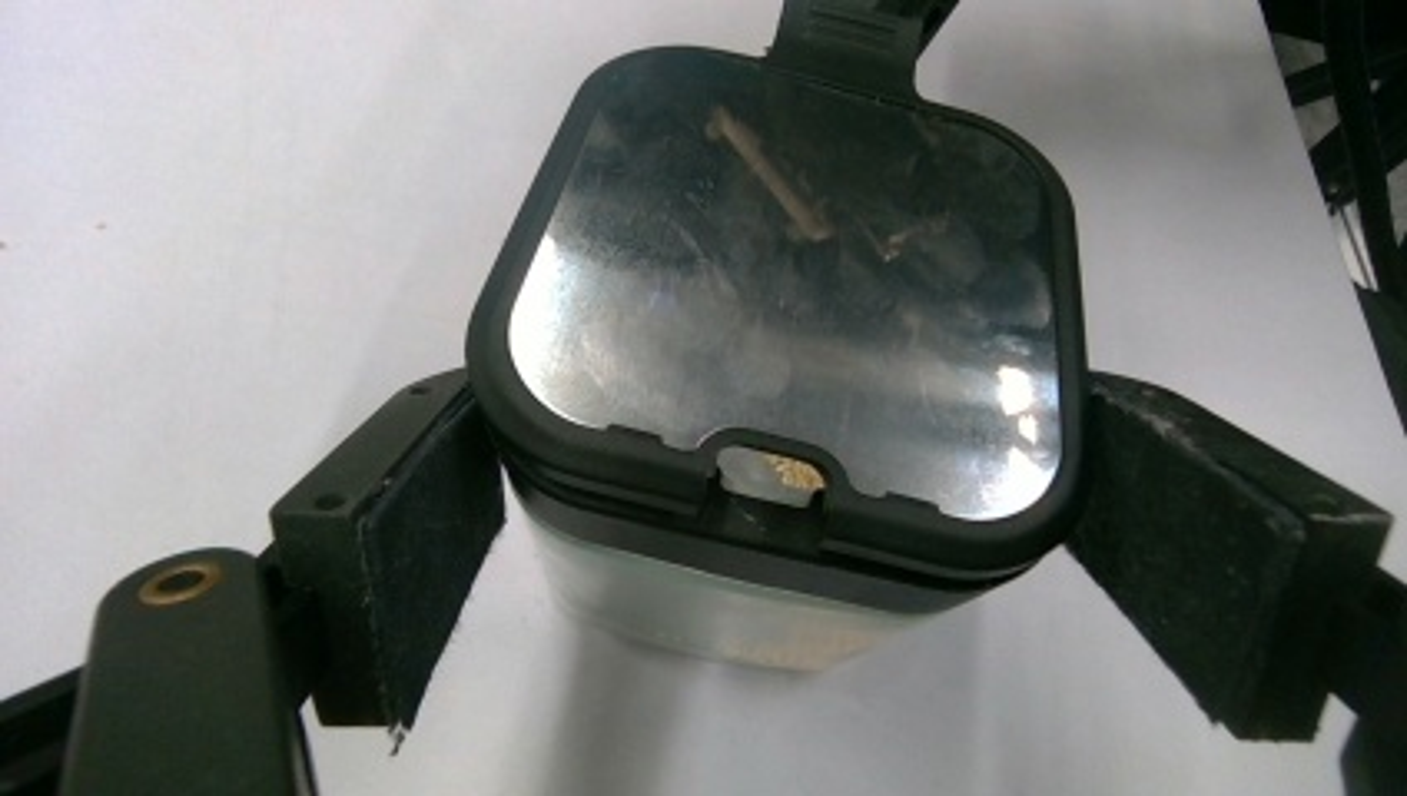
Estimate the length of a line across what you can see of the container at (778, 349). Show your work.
Physical size ~ 6.6 cm
Edge pixels: (482, 294), (1080, 446)
Size in the image = sqrt((1080 - 482)**2 + (446 - 294)**2) = 617 px
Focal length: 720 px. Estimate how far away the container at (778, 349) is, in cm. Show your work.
Depth = focal length * physical size / size in the image = 720 * 6.6 / 617 = 7.7 cm
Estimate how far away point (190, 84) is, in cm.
21.3
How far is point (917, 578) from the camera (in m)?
0.074
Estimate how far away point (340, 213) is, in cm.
19.7
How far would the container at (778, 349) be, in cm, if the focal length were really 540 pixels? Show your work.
Depth = focal length * physical size / size in the image = 540 * 6.6 / 617 = 5.8 cm
